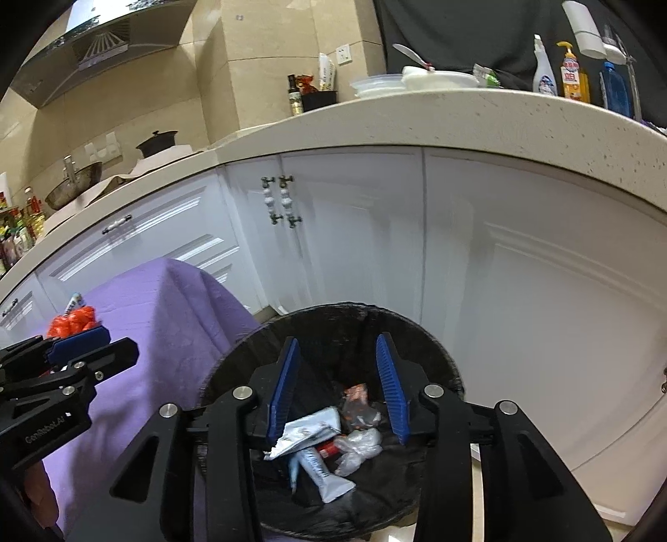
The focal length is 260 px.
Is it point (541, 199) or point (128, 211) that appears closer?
point (541, 199)

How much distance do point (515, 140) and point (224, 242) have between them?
92.2 cm

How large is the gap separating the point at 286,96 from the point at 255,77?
0.539 ft

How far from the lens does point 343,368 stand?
364 mm

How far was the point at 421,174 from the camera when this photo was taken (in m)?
0.281

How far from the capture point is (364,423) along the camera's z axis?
33.6cm

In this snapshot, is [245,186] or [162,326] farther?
[245,186]

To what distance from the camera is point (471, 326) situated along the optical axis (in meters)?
0.326

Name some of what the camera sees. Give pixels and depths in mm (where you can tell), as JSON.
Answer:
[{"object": "cluttered countertop", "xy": [458, 113], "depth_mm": 180}, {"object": "white printed wrapper", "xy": [306, 431], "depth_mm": 299}, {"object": "small reddish scrap", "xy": [356, 395], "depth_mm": 348}, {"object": "squeezed tube", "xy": [323, 471], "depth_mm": 259}, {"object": "black-lined trash bin", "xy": [333, 421], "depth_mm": 313}, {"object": "crumpled clear plastic bag", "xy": [359, 448]}]

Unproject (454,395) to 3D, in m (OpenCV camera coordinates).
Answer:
(0.039, 0.038, 0.073)

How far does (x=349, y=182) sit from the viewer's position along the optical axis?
0.382m

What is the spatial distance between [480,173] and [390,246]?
0.188 meters

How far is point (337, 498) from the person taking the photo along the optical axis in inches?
9.07

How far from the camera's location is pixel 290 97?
78.4 centimetres

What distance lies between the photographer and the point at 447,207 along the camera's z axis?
0.278 meters

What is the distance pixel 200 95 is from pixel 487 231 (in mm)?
1493

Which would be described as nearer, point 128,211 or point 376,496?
point 376,496

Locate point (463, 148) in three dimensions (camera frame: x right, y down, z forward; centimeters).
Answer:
(12.0, -12.6, 19.9)
